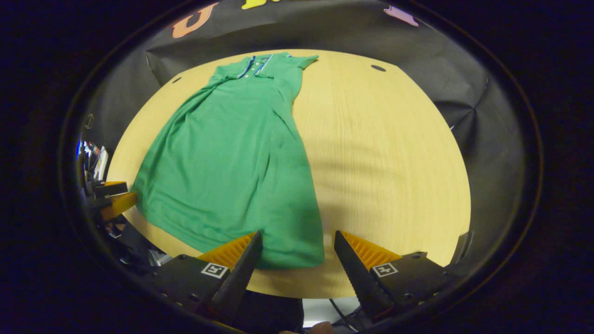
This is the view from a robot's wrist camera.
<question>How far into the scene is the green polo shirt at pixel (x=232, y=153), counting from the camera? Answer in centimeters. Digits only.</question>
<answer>19.2</answer>
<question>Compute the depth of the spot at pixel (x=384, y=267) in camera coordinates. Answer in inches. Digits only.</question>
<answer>2.6</answer>
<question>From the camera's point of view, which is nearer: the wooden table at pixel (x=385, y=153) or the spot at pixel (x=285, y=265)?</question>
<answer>spot at pixel (x=285, y=265)</answer>
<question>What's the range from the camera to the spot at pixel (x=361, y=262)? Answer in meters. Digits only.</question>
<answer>0.084</answer>
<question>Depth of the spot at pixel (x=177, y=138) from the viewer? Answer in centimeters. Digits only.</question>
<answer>20.6</answer>
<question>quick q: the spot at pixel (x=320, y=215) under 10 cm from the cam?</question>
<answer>no</answer>
